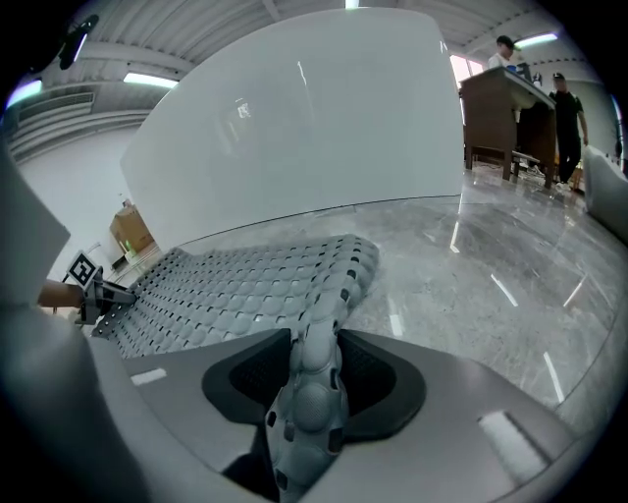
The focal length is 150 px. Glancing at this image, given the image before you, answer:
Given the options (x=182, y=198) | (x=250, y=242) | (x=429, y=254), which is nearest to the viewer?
(x=429, y=254)

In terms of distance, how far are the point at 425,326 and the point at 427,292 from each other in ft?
0.120

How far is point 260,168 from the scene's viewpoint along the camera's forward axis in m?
0.344

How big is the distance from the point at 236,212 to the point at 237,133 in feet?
0.749

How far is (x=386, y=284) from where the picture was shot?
0.463 feet

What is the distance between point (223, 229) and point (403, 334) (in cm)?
55.5

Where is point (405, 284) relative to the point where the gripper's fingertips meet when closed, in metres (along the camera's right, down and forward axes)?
(0.097, -0.022, 0.026)

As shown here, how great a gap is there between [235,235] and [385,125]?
0.476 metres

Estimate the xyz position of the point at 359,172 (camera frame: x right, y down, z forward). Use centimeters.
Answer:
(10.8, -19.5, 32.5)

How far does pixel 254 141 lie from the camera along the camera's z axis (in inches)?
12.00

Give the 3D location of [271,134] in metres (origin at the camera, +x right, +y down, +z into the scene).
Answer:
(-0.105, -0.286, 0.293)

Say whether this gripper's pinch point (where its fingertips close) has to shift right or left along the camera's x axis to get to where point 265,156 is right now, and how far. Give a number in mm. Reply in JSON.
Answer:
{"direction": "left", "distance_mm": 119}

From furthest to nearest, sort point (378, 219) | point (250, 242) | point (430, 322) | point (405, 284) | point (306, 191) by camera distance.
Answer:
point (306, 191)
point (250, 242)
point (378, 219)
point (405, 284)
point (430, 322)

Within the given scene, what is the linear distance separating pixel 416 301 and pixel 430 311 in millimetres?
16

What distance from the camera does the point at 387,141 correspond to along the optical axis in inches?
10.81

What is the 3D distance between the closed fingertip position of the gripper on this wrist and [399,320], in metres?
0.077

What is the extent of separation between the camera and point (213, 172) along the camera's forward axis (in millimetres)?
355

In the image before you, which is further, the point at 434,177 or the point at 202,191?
the point at 202,191

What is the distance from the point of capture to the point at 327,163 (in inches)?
12.72

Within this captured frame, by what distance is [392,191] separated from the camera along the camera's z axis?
1.106 ft

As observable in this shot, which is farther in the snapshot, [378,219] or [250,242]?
[250,242]

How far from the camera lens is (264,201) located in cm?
39.6

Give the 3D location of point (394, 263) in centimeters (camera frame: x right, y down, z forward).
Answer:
(9.3, 1.2, 16.0)

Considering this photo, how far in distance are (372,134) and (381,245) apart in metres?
0.271

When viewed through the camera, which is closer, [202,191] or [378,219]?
[378,219]

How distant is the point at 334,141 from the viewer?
0.960 feet
